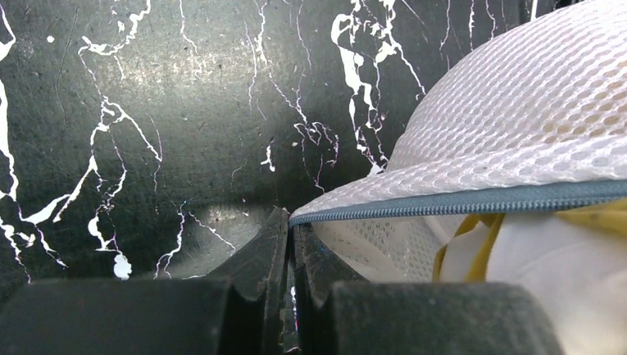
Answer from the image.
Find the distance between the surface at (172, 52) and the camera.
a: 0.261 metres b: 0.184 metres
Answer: b
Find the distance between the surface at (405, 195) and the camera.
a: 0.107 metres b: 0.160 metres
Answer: a
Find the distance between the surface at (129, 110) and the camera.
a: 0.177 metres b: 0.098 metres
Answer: a
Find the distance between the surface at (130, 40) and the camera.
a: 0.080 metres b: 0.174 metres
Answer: b
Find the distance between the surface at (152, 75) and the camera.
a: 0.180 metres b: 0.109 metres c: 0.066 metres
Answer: a
